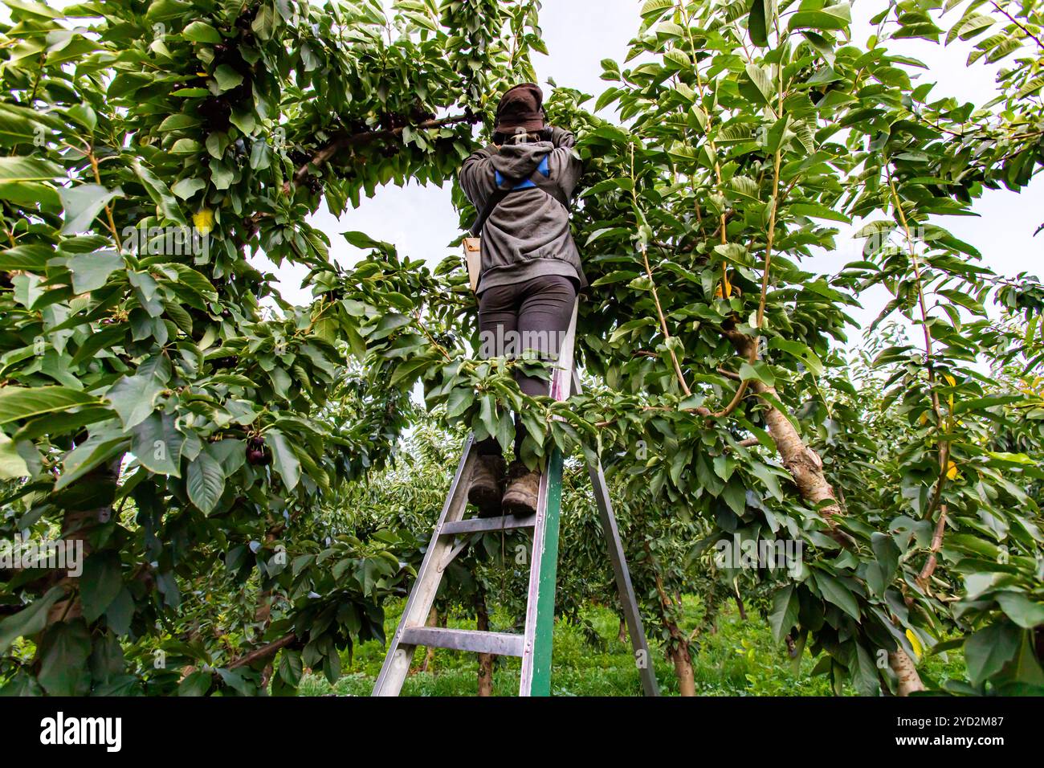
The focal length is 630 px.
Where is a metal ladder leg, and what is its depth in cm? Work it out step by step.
Position in the image: (547, 551)
Opposite edges: (532, 695), (575, 306)
Apparent size = √((575 − 532)² + (695 − 306)²) = 391 px
True size ≈ 130.3 cm
Depth = focal length × true size / apparent size = 630 × 130.3 / 391 = 209.9 cm
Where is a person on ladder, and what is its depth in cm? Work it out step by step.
Position in the image: (522, 267)
Opposite edges: (510, 512), (532, 83)
Apparent size = √((532 − 510)² + (512 − 83)²) = 430 px
True size ≈ 179.6 cm
Depth = focal length × true size / apparent size = 630 × 179.6 / 430 = 263.1 cm
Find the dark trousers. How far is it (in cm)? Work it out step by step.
Position in the image: (524, 331)
Opposite edges: (493, 452), (539, 277)
Apparent size = √((539 − 493)² + (452 − 277)²) = 181 px
True size ≈ 73.4 cm
Depth = focal length × true size / apparent size = 630 × 73.4 / 181 = 255.5 cm
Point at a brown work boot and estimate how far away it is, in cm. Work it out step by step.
Position in the image: (487, 485)
Opposite edges: (484, 516), (490, 455)
Apparent size = √((490 − 484)² + (516 − 455)²) = 61 px
True size ≈ 23.5 cm
Depth = focal length × true size / apparent size = 630 × 23.5 / 61 = 242.7 cm
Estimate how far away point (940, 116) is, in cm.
221.3
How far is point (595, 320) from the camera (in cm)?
295.0
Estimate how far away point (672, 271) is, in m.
2.50
